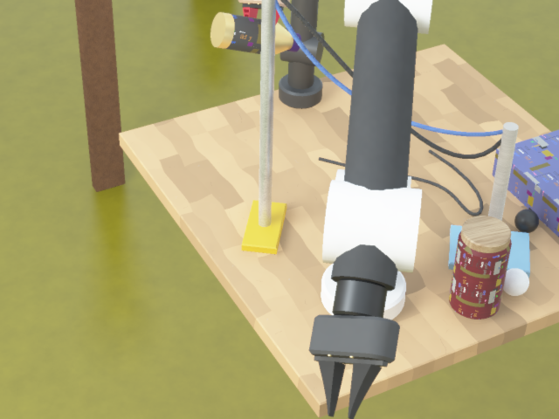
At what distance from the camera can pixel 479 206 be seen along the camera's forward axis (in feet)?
6.630

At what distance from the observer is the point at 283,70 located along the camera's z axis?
384.1 centimetres

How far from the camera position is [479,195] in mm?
2043

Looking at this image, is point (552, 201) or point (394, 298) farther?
point (552, 201)

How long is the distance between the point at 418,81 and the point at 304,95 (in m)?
0.252

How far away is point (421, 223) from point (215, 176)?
1.205ft

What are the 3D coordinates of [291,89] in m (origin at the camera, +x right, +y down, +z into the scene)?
(0.022, -0.225, 2.234)

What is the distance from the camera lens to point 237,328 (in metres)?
2.915

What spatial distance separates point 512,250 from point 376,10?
1.972 ft

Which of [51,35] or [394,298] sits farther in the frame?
[51,35]

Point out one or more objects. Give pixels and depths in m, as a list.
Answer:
- jar (480, 267): 1.739 m

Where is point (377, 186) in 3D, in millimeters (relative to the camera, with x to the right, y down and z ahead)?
(114, -27, 1388)

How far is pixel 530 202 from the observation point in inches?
79.21

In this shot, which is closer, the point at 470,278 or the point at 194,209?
the point at 470,278

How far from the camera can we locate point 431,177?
2088 millimetres

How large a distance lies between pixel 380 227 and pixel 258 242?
1.891 ft

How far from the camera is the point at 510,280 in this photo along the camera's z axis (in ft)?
6.001

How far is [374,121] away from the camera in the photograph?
141.5 centimetres
